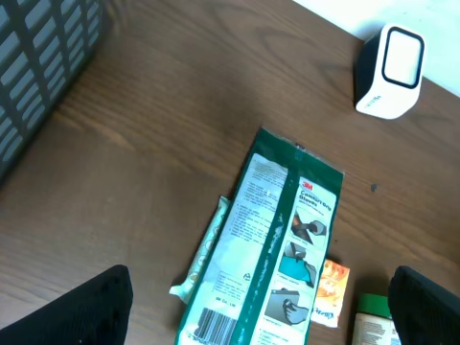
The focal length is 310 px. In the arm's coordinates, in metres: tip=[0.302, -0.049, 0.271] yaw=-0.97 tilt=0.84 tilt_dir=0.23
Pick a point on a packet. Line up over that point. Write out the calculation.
Packet: pixel (180, 290)
Going straight down, the gripper lands at: (161, 274)
Error right in the image ≈ 0.022 m
Error up in the image ≈ -0.017 m
Image right, in the arm's axes = (cos(yaw), sin(yaw)) = (cos(-0.97), sin(-0.97)) = (0.565, -0.825)
Image up, in the arm's axes = (-sin(yaw), cos(yaw)) = (0.825, 0.565)
Move = error right × image right + error up × image up = 0.022 × (0.565, -0.825) + (-0.017) × (0.825, 0.565) = (-0.002, -0.028) m
New position = tip + move = (0.302, -0.049) + (-0.002, -0.028) = (0.300, -0.077) m
Length of the move = √((-0.002)² + (-0.028)²) = 0.028 m
Lined up before moving (within 0.02 m)? 0.028 ≥ 0.02, so no
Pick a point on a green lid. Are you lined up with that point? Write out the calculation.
Green lid: pixel (374, 302)
Going straight down, the gripper lands at: (161, 274)
Error right in the image ≈ 0.251 m
Error up in the image ≈ -0.030 m
Image right, in the arm's axes = (cos(yaw), sin(yaw)) = (cos(-0.97), sin(-0.97)) = (0.565, -0.825)
Image up, in the arm's axes = (-sin(yaw), cos(yaw)) = (0.825, 0.565)
Move = error right × image right + error up × image up = 0.251 × (0.565, -0.825) + (-0.030) × (0.825, 0.565) = (0.117, -0.224) m
New position = tip + move = (0.302, -0.049) + (0.117, -0.224) = (0.419, -0.273) m
Length of the move = √(0.117² + (-0.224)²) = 0.253 m
Lined up (within 0.02 m)? 0.253 ≥ 0.02, so no
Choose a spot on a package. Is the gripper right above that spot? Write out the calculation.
Package: pixel (250, 306)
Going straight down, the gripper lands at: (161, 274)
Error right in the image ≈ 0.089 m
Error up in the image ≈ -0.031 m
Image right, in the arm's axes = (cos(yaw), sin(yaw)) = (cos(-0.97), sin(-0.97)) = (0.565, -0.825)
Image up, in the arm's axes = (-sin(yaw), cos(yaw)) = (0.825, 0.565)
Move = error right × image right + error up × image up = 0.089 × (0.565, -0.825) + (-0.031) × (0.825, 0.565) = (0.025, -0.091) m
New position = tip + move = (0.302, -0.049) + (0.025, -0.091) = (0.327, -0.140) m
Length of the move = √(0.025² + (-0.091)²) = 0.094 m
Lined up (within 0.02 m)? 0.094 ≥ 0.02, so no
